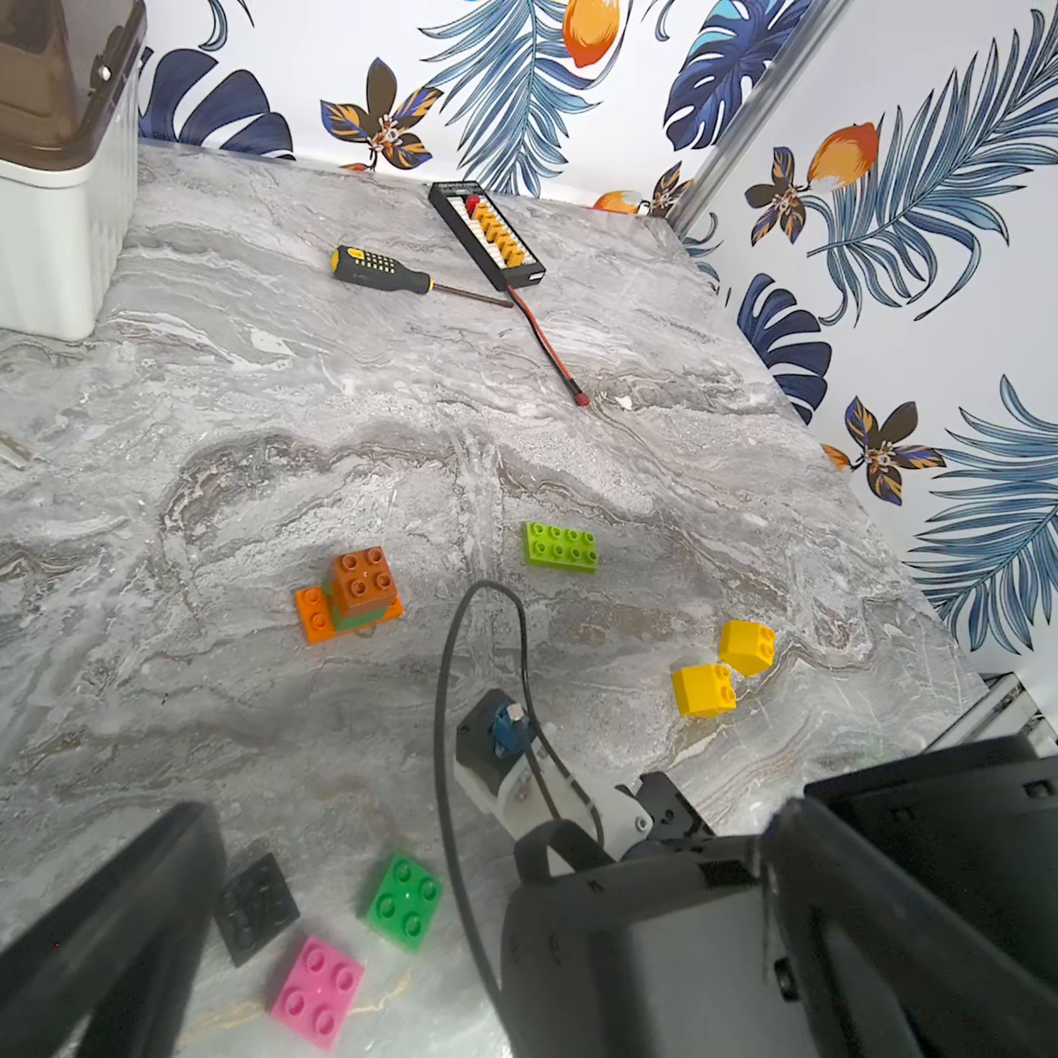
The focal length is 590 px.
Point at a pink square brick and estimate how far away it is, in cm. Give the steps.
Pixel: (314, 1001)
Endpoints: (287, 978), (349, 1009)
Size in pixels = sqrt((349 - 287)**2 + (1009 - 978)**2) = 69 px
Physical size ~ 3.2 cm
Distance = focal length * physical size / size in pixels = 590 * 3.2 / 69 = 27.4 cm
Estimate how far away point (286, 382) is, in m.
0.457
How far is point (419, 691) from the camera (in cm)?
38.2
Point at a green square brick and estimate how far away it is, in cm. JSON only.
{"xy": [408, 894], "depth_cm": 30.9}
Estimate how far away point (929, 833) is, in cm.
13.9
